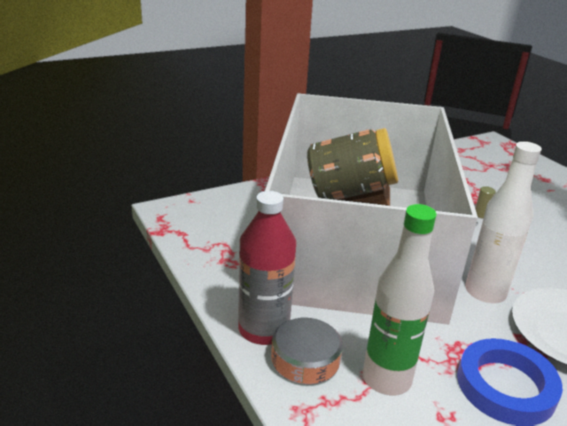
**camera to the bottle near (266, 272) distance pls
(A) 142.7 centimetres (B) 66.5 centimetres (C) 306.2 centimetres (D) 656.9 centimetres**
B

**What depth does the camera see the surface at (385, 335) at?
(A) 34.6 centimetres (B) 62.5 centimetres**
B

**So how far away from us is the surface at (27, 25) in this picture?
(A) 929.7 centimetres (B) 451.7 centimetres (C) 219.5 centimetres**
B

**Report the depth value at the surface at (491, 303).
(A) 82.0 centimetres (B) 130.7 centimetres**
A

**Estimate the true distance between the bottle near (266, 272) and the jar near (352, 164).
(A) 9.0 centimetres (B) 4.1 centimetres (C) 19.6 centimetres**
C

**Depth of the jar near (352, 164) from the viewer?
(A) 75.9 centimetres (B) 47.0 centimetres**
A

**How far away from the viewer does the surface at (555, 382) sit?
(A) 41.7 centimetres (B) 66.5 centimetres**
B

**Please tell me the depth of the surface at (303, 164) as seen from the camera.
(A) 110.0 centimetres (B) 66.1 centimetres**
A

